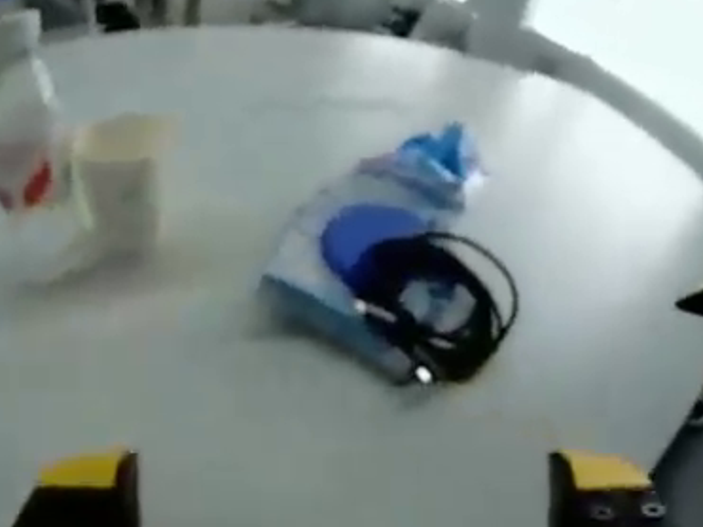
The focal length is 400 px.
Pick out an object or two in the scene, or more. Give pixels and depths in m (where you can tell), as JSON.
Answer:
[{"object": "coiled black cable", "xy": [455, 309]}, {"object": "small blue pack", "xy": [432, 165], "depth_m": 0.375}, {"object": "red label", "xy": [35, 184], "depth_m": 0.172}, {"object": "flat blue pouch", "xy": [351, 254], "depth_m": 0.285}, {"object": "pale paper cup", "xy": [124, 184], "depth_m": 0.211}]

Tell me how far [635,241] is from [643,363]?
26.7cm

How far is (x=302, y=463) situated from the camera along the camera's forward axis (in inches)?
7.12

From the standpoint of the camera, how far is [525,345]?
0.906ft

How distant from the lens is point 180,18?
2399 mm

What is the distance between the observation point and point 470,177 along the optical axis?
0.437 meters

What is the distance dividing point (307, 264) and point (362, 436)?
12.2 cm

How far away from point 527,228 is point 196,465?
385 millimetres

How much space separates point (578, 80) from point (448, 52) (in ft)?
5.048

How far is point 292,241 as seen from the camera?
0.926 ft

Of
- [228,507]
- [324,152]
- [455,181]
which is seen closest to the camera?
[228,507]

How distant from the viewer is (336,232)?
30.0cm

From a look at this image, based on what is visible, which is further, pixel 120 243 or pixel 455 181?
pixel 455 181

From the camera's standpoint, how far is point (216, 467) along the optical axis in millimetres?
168

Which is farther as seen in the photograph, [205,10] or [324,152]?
[205,10]

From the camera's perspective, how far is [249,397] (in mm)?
202

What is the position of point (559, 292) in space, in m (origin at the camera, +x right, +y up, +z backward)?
(0.193, -0.024, -0.336)

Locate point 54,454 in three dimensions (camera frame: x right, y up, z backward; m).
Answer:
(-0.150, -0.093, -0.144)
